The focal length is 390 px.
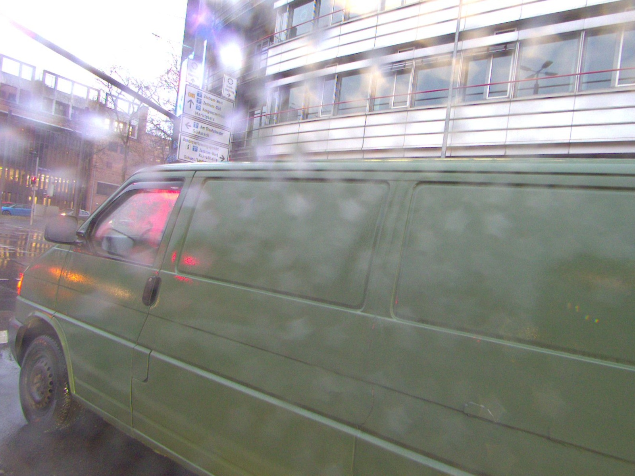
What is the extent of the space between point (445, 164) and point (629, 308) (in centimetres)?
77

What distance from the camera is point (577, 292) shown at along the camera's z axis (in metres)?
1.18

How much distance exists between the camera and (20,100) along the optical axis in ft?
198

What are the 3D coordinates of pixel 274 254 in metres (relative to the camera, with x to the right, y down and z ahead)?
(-0.18, 0.07, 1.63)

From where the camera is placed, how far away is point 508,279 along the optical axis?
129 cm

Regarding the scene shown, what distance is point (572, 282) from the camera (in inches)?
42.5

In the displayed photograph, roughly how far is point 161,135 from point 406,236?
629 inches

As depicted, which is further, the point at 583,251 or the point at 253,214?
the point at 253,214

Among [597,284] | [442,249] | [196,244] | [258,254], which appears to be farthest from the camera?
[196,244]

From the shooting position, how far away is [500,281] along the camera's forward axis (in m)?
1.25

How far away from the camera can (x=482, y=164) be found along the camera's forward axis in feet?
4.59

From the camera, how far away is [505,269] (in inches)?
45.6

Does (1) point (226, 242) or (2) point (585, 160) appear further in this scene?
(1) point (226, 242)

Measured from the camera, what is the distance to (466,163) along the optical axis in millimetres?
1482

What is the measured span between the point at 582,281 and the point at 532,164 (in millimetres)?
467

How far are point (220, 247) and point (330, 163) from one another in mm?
685

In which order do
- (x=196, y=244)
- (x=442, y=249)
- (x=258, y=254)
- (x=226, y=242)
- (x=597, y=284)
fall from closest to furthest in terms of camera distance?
1. (x=597, y=284)
2. (x=442, y=249)
3. (x=258, y=254)
4. (x=226, y=242)
5. (x=196, y=244)

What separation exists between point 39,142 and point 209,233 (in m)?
66.7

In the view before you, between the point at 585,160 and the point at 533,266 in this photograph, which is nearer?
the point at 533,266

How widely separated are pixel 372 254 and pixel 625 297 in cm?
74

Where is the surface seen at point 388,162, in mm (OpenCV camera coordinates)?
(304, -312, 1669)

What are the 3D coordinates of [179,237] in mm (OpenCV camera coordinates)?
(-738, -3, 2141)

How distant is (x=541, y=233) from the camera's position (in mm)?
1166
